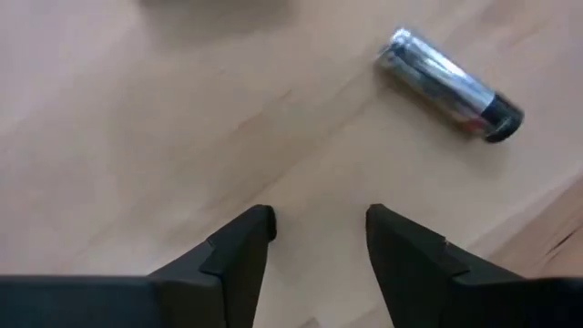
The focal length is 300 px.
### How much does the silvery battery at pixel (x=450, y=84) measure along its longest side?
2.0 in

### Estimate depth: the silvery battery at pixel (x=450, y=84).
3.7 in

